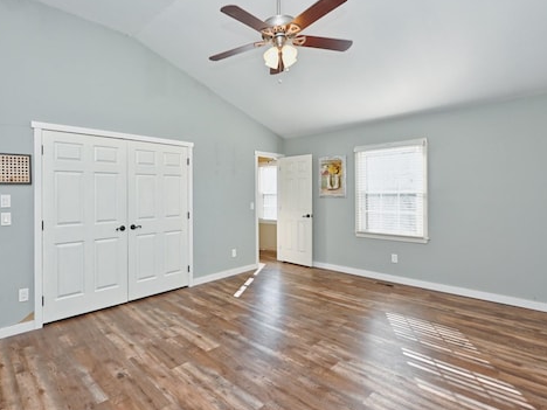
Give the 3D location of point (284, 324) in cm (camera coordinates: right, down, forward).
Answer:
(9, 123, 337)

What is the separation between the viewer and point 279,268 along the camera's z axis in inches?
226

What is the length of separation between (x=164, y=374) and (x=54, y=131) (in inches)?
104

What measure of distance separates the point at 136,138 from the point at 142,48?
1.17 metres

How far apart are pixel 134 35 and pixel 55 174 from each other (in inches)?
78.0

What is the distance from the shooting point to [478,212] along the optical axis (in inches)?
172

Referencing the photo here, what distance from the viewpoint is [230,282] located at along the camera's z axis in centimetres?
481

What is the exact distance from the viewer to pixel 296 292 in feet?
14.4

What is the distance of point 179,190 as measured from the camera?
4.34m

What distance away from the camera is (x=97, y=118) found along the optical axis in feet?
11.2

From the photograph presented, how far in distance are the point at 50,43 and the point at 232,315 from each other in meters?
3.50

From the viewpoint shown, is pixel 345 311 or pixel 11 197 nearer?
pixel 11 197

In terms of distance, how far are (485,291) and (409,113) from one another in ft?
8.11

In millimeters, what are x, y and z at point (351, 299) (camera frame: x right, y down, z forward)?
(934, 1178, 4176)

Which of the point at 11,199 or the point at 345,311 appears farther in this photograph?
the point at 345,311

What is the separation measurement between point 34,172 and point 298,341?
3.07 metres

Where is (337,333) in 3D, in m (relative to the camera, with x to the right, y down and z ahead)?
(0.58, 1.23, 3.19)

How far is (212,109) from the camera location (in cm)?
475

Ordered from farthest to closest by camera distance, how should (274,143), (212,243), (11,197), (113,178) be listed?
(274,143) > (212,243) > (113,178) > (11,197)

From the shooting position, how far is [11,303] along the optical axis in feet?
9.30

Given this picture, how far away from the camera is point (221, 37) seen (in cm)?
349

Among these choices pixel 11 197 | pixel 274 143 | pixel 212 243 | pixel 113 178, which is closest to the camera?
pixel 11 197

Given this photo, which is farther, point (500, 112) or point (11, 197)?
point (500, 112)
